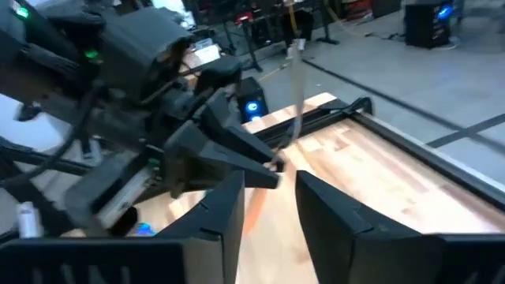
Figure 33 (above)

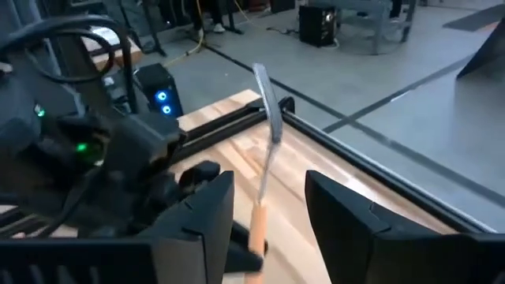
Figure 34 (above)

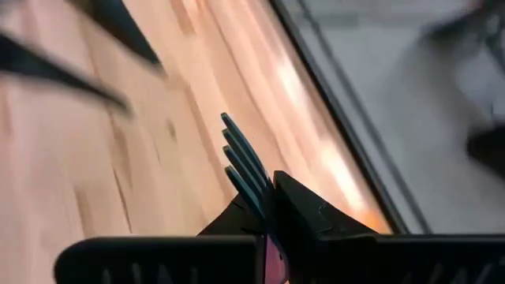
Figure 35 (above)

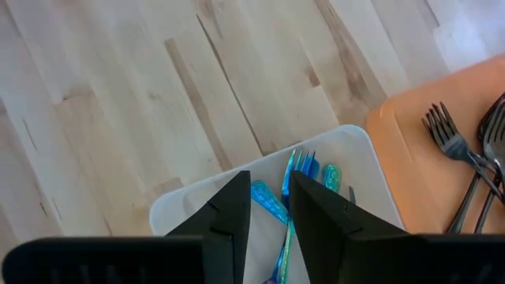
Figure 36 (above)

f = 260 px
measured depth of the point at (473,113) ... 26.8cm
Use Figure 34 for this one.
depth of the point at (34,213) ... 20.1cm
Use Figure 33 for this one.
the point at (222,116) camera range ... 19.7cm
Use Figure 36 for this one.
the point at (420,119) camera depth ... 26.8cm
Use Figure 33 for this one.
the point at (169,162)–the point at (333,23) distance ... 564.9cm
